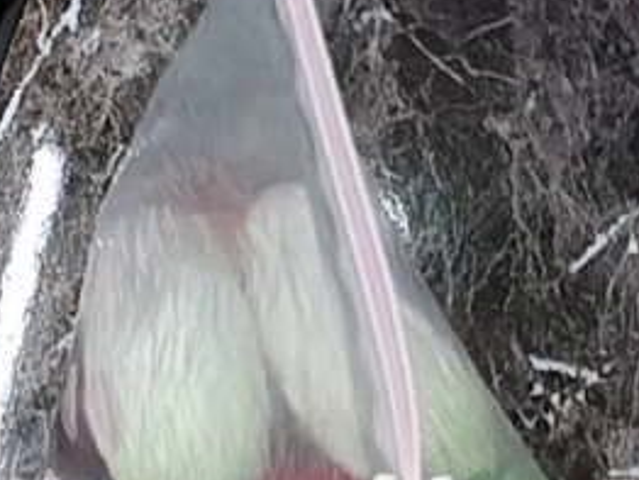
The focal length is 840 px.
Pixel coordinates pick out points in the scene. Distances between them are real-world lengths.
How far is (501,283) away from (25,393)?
0.241 meters

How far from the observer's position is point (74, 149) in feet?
1.388

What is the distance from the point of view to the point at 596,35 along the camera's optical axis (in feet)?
1.573

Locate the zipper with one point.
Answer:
(323, 96)

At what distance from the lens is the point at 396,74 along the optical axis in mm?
457

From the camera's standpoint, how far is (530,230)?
0.432 metres

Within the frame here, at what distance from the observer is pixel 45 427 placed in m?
0.375

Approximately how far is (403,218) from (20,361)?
0.205m

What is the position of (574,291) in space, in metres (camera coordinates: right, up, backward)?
(0.132, -0.029, -0.423)

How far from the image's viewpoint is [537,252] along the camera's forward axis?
428mm

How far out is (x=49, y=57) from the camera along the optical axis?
44.0 centimetres

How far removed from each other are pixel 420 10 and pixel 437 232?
13.8cm

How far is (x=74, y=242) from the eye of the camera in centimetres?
40.7

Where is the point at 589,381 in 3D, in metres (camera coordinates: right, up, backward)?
(0.135, -0.074, -0.407)
